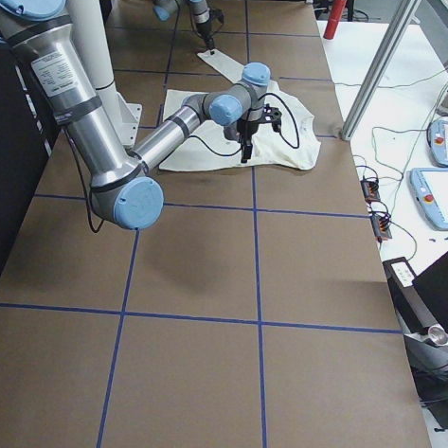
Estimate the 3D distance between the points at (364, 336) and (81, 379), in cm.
78.3
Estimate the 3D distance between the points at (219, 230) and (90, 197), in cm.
51.7
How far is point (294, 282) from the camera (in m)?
1.081
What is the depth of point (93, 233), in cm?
117.9
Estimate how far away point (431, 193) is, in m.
1.351
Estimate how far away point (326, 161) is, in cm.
137.3
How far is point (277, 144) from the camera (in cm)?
139.9
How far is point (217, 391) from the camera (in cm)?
90.6
